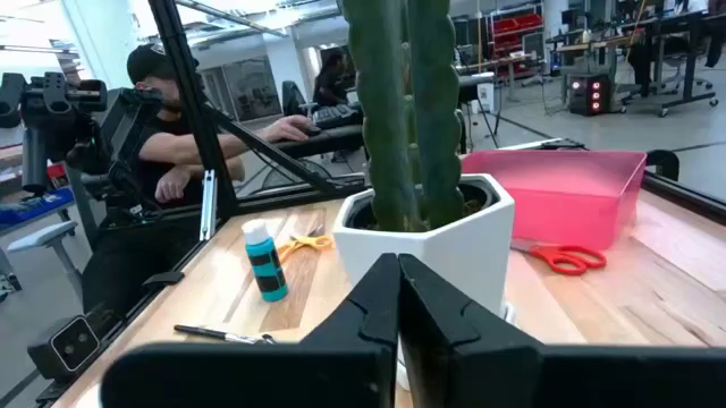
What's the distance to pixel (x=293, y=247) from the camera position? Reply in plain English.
I'd say 57.6cm.

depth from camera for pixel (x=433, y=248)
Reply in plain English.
Close to 23.8cm.

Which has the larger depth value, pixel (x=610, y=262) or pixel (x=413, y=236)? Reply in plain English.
pixel (x=610, y=262)

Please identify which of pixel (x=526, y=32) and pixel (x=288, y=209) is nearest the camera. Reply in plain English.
Pixel (x=288, y=209), by the look of it.

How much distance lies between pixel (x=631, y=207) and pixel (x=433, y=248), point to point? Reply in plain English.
Somewhere around 36.6cm.

